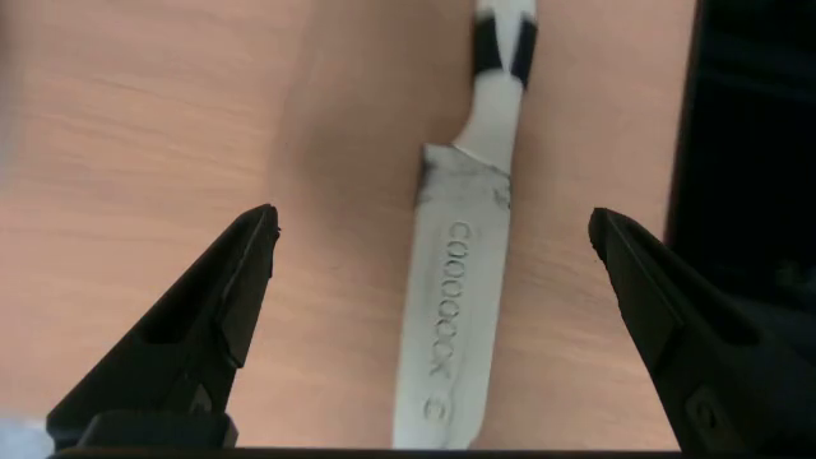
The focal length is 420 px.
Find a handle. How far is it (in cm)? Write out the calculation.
Location: (505, 31)
Edge pixels: (474, 79), (525, 87)
Apparent size = √((525 - 474)² + (87 - 79)²) = 52 px
Actual size ≈ 2.7 cm
Distance = focal length · actual size / apparent size = 420 · 2.7 / 52 = 21.8 cm
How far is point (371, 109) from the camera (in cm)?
22.7
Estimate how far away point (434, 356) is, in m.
0.199
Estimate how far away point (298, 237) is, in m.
0.216
